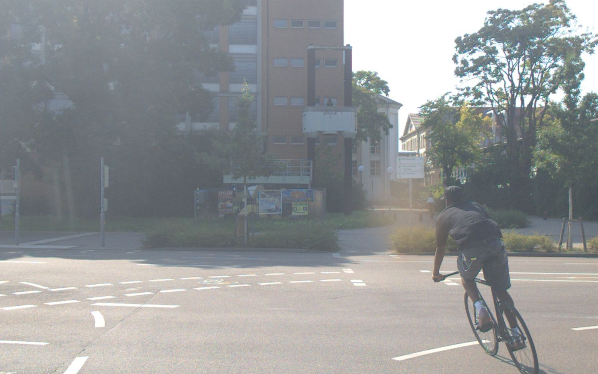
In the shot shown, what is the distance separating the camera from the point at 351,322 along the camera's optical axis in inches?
337

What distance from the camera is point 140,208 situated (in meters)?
49.6

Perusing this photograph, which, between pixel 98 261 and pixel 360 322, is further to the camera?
pixel 98 261

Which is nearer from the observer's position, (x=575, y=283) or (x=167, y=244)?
(x=575, y=283)

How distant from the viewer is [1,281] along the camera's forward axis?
14216 millimetres

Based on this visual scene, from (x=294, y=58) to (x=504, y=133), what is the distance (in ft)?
70.7

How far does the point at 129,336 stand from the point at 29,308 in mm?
3248

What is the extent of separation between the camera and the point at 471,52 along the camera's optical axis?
52218 mm

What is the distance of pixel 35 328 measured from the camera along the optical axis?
8.28 m

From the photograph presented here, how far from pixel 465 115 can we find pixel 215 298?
5398 cm

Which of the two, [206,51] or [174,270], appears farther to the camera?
[206,51]

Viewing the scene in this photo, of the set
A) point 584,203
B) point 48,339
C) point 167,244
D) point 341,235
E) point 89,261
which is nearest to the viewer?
point 48,339

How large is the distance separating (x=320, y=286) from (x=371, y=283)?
3.74 ft

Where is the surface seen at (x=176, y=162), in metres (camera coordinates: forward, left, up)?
(36.99, 6.96, 1.31)

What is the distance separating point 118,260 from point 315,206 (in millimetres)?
17155

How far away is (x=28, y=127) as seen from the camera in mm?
33488

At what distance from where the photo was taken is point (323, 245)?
79.1ft

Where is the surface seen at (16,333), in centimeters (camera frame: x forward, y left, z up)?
(788, 337, -167)

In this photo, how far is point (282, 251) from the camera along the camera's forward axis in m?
23.9

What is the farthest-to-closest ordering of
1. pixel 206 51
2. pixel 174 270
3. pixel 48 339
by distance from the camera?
1. pixel 206 51
2. pixel 174 270
3. pixel 48 339

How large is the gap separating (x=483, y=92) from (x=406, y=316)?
46269mm

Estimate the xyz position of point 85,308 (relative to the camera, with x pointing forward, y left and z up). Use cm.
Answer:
(1009, 327, -178)

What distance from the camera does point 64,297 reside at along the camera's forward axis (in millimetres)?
11344
